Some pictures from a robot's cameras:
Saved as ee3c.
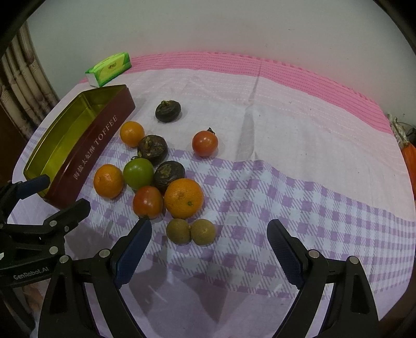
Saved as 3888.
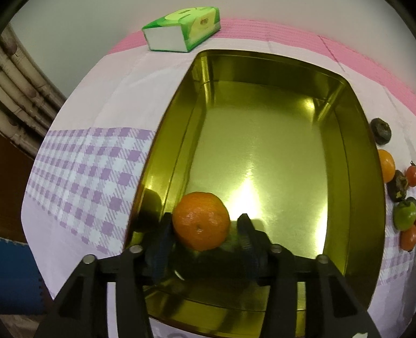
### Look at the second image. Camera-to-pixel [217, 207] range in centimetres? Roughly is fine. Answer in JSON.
{"result_cm": 10}

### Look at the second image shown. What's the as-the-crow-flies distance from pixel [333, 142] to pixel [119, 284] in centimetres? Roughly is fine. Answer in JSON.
{"result_cm": 21}

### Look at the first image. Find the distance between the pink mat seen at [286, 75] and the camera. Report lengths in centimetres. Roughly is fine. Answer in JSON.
{"result_cm": 32}

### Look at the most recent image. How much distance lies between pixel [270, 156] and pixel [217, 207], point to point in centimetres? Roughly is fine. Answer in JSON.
{"result_cm": 8}

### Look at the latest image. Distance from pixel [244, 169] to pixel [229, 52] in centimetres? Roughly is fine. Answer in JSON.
{"result_cm": 13}

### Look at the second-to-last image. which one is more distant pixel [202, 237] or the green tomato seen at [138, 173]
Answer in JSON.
{"result": "green tomato seen at [138, 173]"}

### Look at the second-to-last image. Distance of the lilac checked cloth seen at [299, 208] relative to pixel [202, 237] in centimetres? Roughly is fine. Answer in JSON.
{"result_cm": 11}

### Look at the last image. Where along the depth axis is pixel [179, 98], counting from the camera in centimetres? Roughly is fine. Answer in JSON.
{"result_cm": 13}

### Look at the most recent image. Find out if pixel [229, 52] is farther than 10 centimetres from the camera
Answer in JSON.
{"result": true}

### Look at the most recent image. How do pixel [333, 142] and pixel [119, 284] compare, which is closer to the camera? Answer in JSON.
{"result": "pixel [119, 284]"}

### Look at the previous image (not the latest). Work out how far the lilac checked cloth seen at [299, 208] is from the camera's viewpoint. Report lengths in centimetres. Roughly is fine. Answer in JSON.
{"result_cm": 16}

